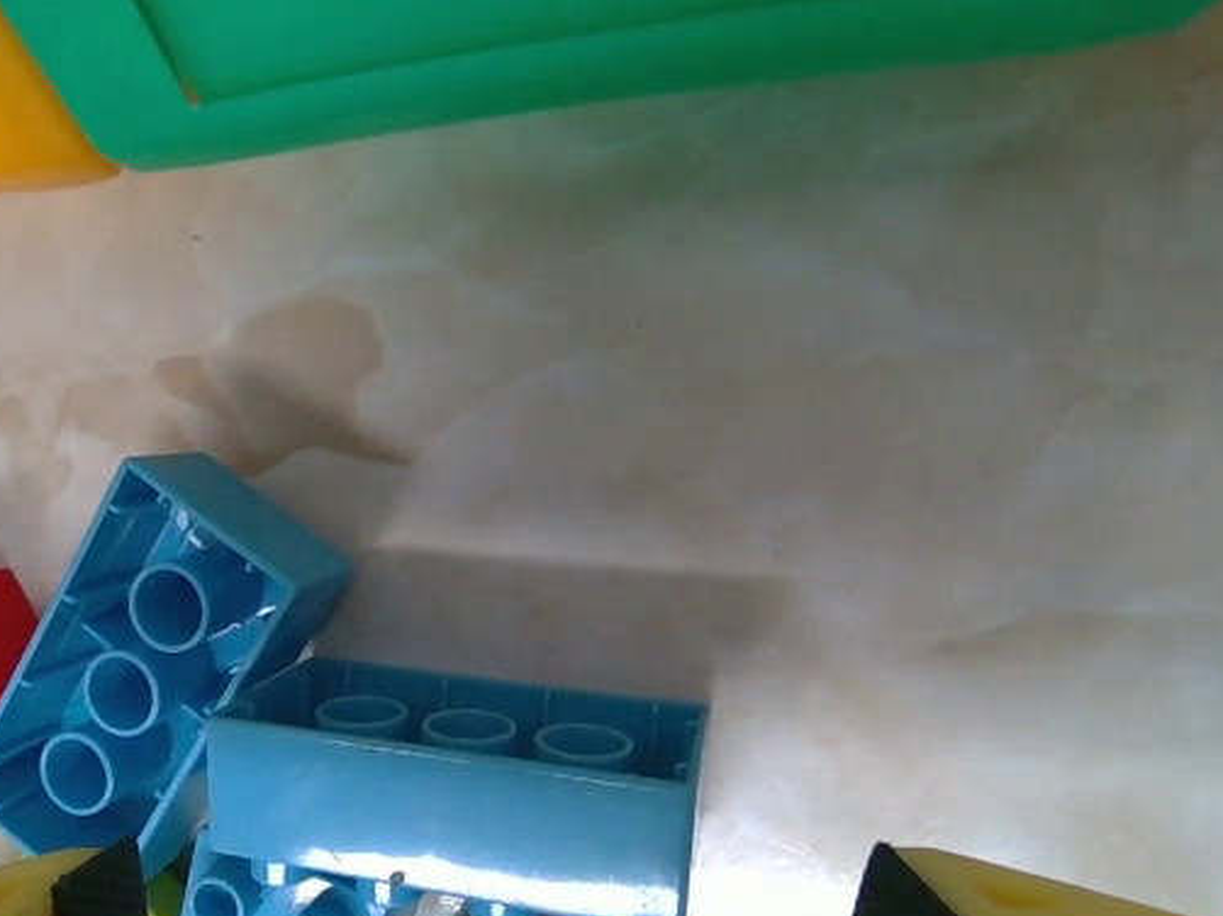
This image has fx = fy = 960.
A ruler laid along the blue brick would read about 0.06 m.
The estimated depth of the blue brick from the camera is 0.12 m.
